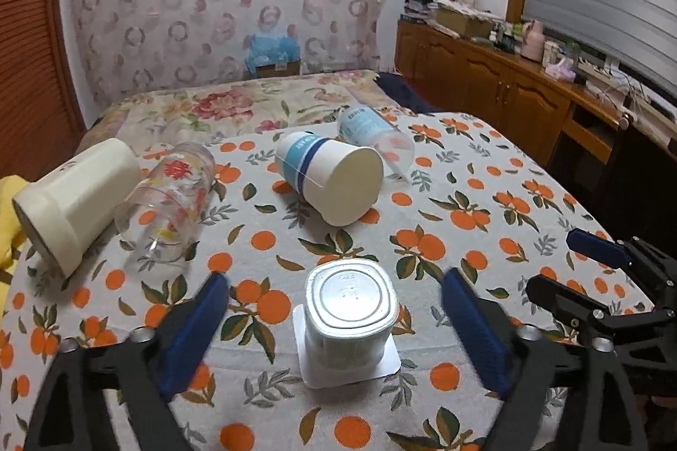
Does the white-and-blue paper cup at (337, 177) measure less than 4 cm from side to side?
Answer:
Nope
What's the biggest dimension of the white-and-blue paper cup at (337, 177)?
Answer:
9.7 cm
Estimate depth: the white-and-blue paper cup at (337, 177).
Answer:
22.4 cm
